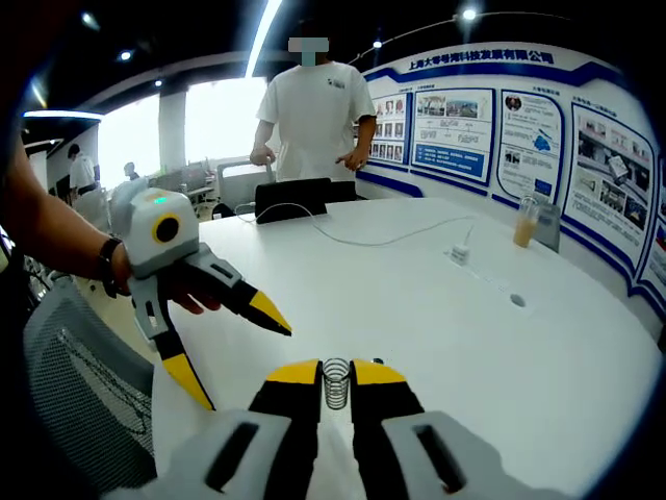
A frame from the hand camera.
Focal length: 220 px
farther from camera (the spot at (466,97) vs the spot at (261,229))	the spot at (466,97)
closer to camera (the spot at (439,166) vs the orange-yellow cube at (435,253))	not in view
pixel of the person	(313,116)
